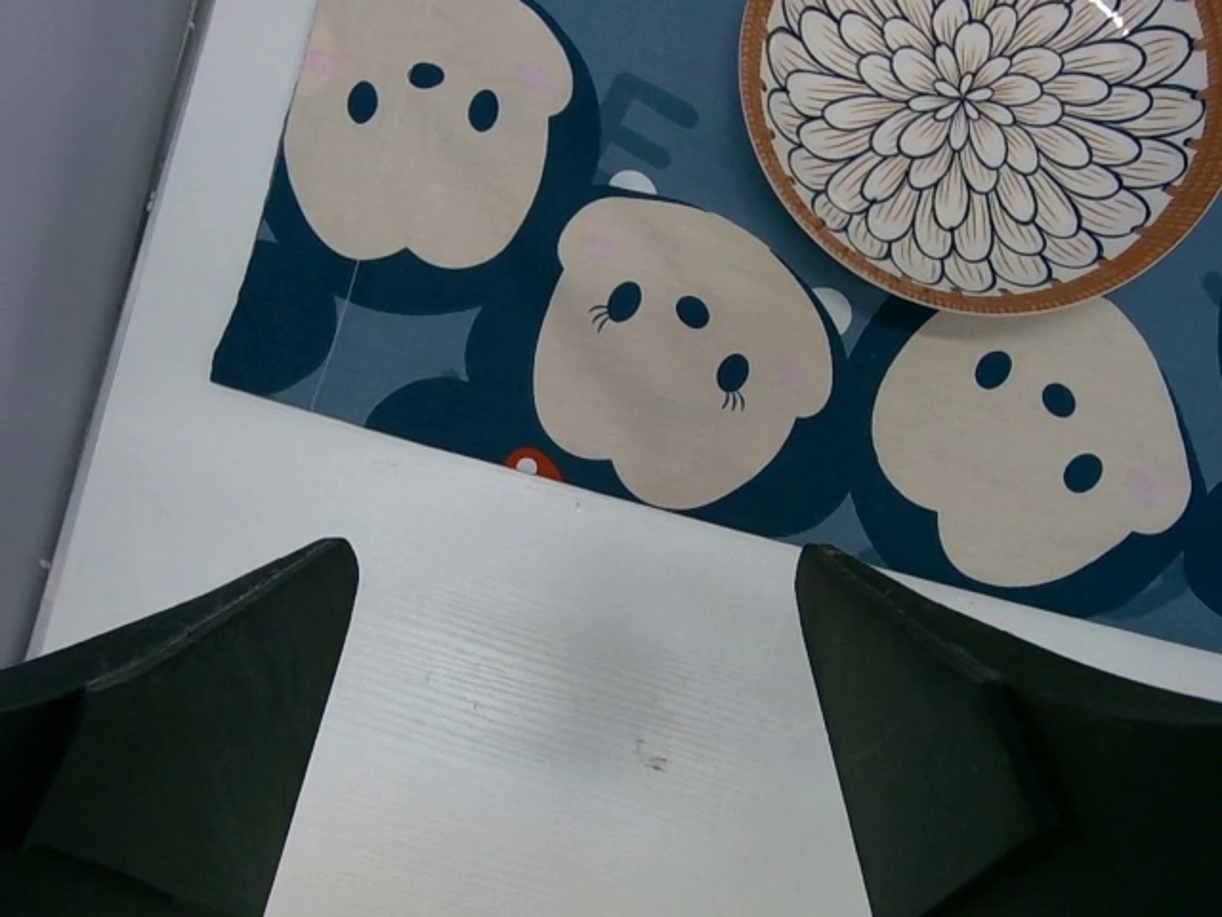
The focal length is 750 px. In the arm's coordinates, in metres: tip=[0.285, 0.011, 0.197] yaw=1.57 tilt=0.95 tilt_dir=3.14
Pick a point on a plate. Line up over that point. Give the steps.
Plate: at (986, 153)
Going straight down, the gripper lands at: (591, 535)
Gap right in the image ≈ 0.173 m
Gap up in the image ≈ 0.167 m
Image right, in the arm's axes = (cos(yaw), sin(yaw)) = (cos(1.57), sin(1.57)) = (0.001, 1.000)
Image up, in the arm's axes = (-sin(yaw), cos(yaw)) = (-1.000, 0.001)
Move = gap right * image right + gap up * image up = 0.173 * (0.001, 1.000) + 0.167 * (-1.000, 0.001) = (-0.167, 0.173) m
Target = tip + move = (0.285, 0.011) + (-0.167, 0.173) = (0.118, 0.184) m
Distance to move = sqrt((-0.167)^2 + 0.173^2) = 0.240 m
Lined up before moving (within 0.02 m)? 0.240 >= 0.02, so no
